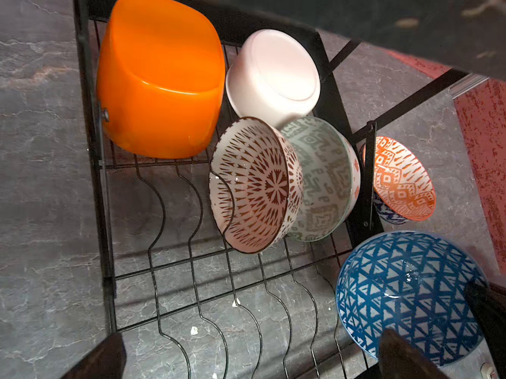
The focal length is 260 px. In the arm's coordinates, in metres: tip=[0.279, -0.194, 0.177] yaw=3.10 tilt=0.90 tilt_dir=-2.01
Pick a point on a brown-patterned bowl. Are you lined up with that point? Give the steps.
Brown-patterned bowl: pixel (253, 187)
Spot straight below the gripper: (167, 317)
Error right in the image ≈ 0.073 m
Error up in the image ≈ 0.122 m
Image right, in the arm's axes = (cos(yaw), sin(yaw)) = (cos(3.10), sin(3.10)) = (-0.999, 0.042)
Image up, in the arm's axes = (-sin(yaw), cos(yaw)) = (-0.042, -0.999)
Move = error right × image right + error up × image up = 0.073 × (-0.999, 0.042) + 0.122 × (-0.042, -0.999) = (-0.078, -0.119) m
New position = tip + move = (0.279, -0.194) + (-0.078, -0.119) = (0.201, -0.313) m
Distance to move = √((-0.078)² + (-0.119)²) = 0.142 m
Lined up (within 0.02 m)? 0.142 ≥ 0.02, so no
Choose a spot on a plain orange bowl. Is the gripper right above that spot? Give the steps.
Plain orange bowl: pixel (159, 76)
Spot straight below the gripper: (167, 317)
Error right in the image ≈ -0.039 m
Error up in the image ≈ 0.153 m
Image right, in the arm's axes = (cos(yaw), sin(yaw)) = (cos(3.10), sin(3.10)) = (-0.999, 0.042)
Image up, in the arm's axes = (-sin(yaw), cos(yaw)) = (-0.042, -0.999)
Move = error right × image right + error up × image up = -0.039 × (-0.999, 0.042) + 0.153 × (-0.042, -0.999) = (0.033, -0.154) m
New position = tip + move = (0.279, -0.194) + (0.033, -0.154) = (0.312, -0.348) m
Distance to move = √(0.033² + (-0.154)²) = 0.157 m
Lined up (within 0.02 m)? 0.157 ≥ 0.02, so no
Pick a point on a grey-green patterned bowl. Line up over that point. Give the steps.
Grey-green patterned bowl: pixel (323, 179)
Spot straight below the gripper: (167, 317)
Error right in the image ≈ 0.151 m
Error up in the image ≈ 0.135 m
Image right, in the arm's axes = (cos(yaw), sin(yaw)) = (cos(3.10), sin(3.10)) = (-0.999, 0.042)
Image up, in the arm's axes = (-sin(yaw), cos(yaw)) = (-0.042, -0.999)
Move = error right × image right + error up × image up = 0.151 × (-0.999, 0.042) + 0.135 × (-0.042, -0.999) = (-0.157, -0.129) m
New position = tip + move = (0.279, -0.194) + (-0.157, -0.129) = (0.122, -0.323) m
Distance to move = √((-0.157)² + (-0.129)²) = 0.203 m
Already lined up (within 0.02 m)? 0.203 ≥ 0.02, so no
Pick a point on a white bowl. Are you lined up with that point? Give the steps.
White bowl: pixel (273, 73)
Spot straight below the gripper: (167, 317)
Error right in the image ≈ 0.072 m
Error up in the image ≈ 0.225 m
Image right, in the arm's axes = (cos(yaw), sin(yaw)) = (cos(3.10), sin(3.10)) = (-0.999, 0.042)
Image up, in the arm's axes = (-sin(yaw), cos(yaw)) = (-0.042, -0.999)
Move = error right × image right + error up × image up = 0.072 × (-0.999, 0.042) + 0.225 × (-0.042, -0.999) = (-0.081, -0.222) m
New position = tip + move = (0.279, -0.194) + (-0.081, -0.222) = (0.198, -0.416) m
Distance to move = √((-0.081)² + (-0.222)²) = 0.236 m
Lined up (within 0.02 m)? 0.236 ≥ 0.02, so no
